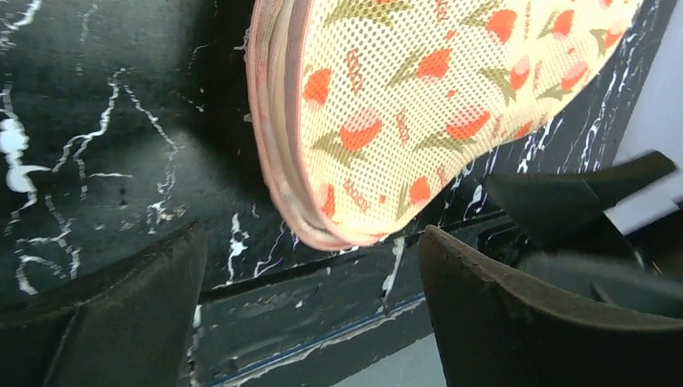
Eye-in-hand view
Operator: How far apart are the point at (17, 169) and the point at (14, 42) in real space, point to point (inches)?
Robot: approx. 1.8 inches
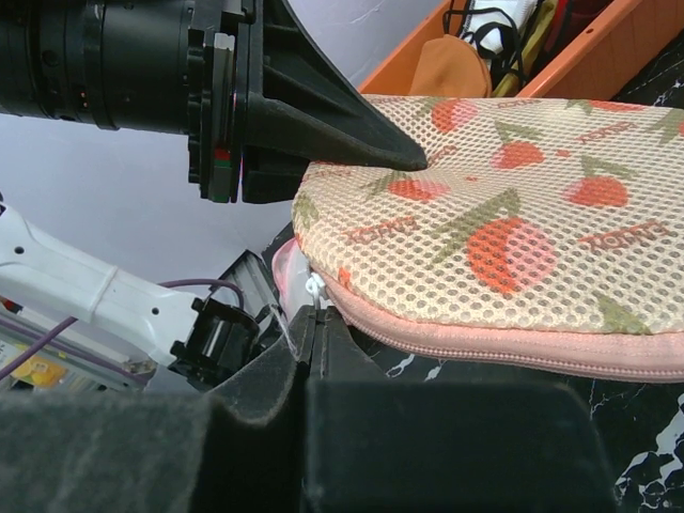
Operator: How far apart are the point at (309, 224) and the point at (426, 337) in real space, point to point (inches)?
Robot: approx. 2.4 inches
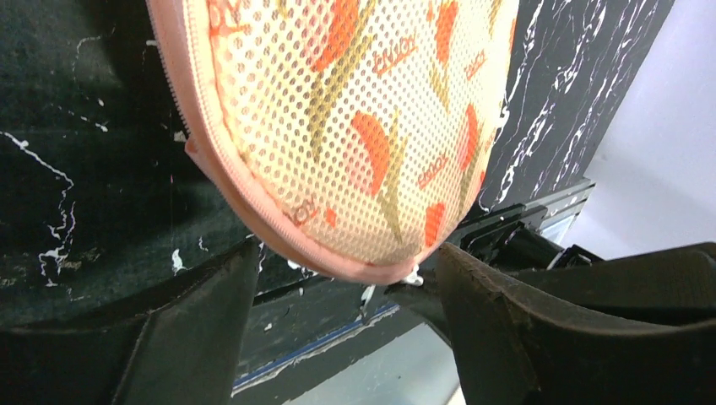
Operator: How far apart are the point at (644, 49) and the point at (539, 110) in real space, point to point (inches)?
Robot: approx. 10.1 inches
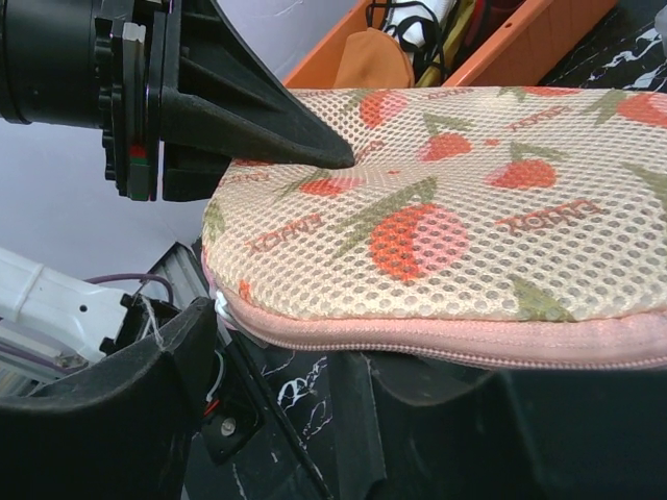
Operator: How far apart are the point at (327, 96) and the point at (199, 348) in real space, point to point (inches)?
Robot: approx. 5.8 inches
